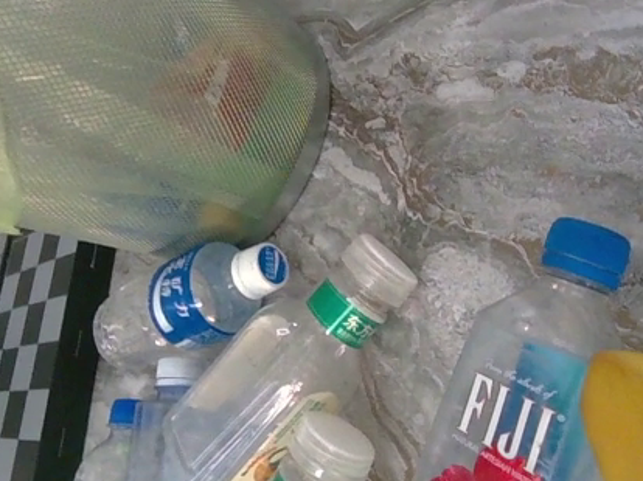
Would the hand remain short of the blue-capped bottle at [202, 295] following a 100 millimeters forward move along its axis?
Yes.

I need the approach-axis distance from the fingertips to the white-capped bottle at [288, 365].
167 millimeters.

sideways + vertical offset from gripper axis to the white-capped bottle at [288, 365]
5 millimeters right and 159 millimeters down.

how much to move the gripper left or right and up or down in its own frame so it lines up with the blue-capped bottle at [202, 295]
47 millimeters left and 165 millimeters down.

